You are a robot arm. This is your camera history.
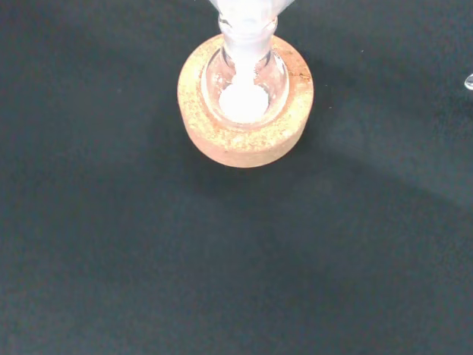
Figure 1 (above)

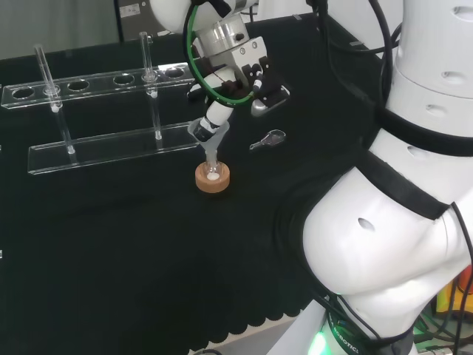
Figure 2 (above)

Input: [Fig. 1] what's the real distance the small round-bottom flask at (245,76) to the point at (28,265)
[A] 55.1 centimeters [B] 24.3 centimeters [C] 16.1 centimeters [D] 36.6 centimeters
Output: [C]
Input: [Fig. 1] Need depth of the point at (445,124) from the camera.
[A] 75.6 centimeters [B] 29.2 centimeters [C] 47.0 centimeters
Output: [B]
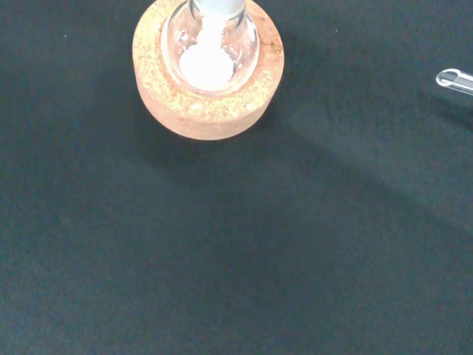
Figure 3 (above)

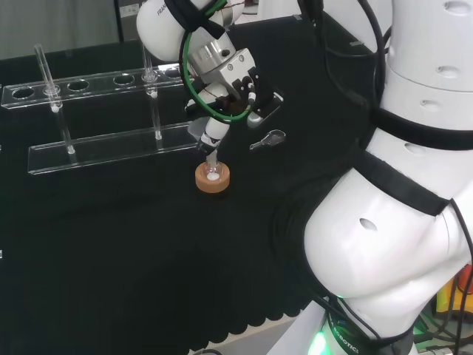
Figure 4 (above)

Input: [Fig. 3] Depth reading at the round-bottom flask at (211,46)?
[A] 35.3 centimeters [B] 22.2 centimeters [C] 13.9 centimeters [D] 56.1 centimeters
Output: [B]
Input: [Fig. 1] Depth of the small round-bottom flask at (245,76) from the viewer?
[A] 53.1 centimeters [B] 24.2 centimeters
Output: [B]
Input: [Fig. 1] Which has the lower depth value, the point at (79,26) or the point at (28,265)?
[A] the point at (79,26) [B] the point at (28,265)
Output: [B]
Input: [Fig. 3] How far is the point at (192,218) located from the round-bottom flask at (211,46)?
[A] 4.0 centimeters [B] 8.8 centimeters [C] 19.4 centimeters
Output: [B]
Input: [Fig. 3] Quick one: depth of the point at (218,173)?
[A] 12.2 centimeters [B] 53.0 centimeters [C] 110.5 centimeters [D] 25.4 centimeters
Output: [D]
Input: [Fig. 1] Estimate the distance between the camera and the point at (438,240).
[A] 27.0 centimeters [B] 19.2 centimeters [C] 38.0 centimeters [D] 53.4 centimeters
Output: [A]
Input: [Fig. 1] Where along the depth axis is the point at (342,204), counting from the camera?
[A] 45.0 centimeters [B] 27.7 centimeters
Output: [B]
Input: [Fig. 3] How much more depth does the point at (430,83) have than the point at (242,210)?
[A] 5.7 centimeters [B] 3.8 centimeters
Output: [B]
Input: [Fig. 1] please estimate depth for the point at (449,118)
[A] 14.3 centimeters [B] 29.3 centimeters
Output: [B]
